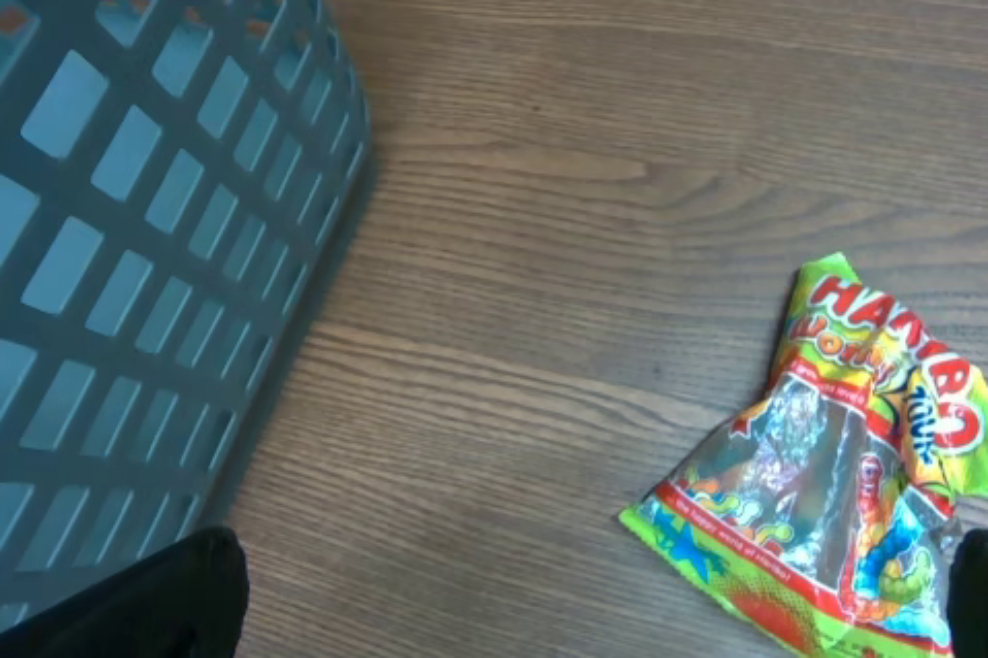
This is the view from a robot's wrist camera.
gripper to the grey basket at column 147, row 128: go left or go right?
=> Left.
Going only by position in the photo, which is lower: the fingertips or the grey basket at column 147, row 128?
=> The fingertips.
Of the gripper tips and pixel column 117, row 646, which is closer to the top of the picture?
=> The gripper tips.
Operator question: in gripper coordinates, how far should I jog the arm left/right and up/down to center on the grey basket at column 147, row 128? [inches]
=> Left 5.2 inches / up 1.5 inches.
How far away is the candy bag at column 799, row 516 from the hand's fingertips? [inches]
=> 7.7 inches.
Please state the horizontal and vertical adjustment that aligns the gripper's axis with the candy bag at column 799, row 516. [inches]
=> Right 3.3 inches / down 4.4 inches.
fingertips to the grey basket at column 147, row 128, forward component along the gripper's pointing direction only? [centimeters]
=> 13.3 centimeters.
